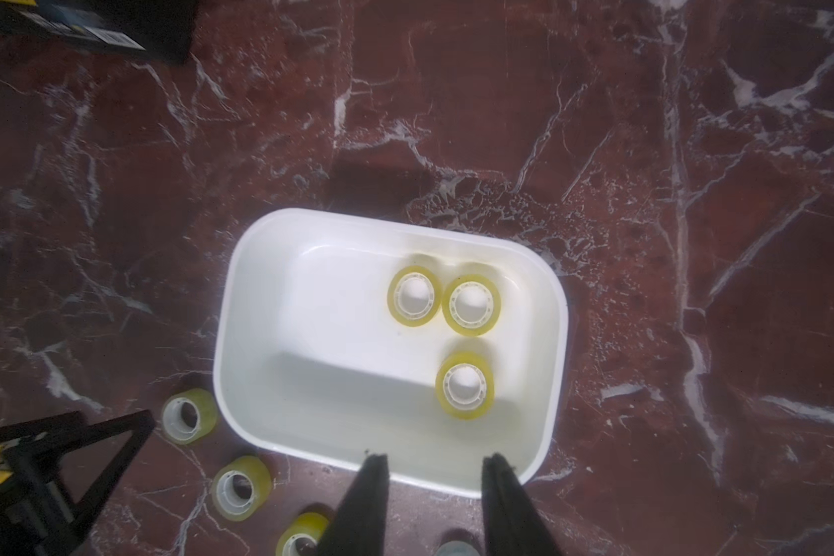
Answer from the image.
Taken left-right from the claw, the yellow roll located at (234, 506) is located 17.9 cm left.
Taken left-right from the claw, the white storage tub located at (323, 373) is located 10.1 cm left.
In the tool frame, the up-or-down offset from the tool line to the yellow roll located at (234, 506) is 21.2 cm down.
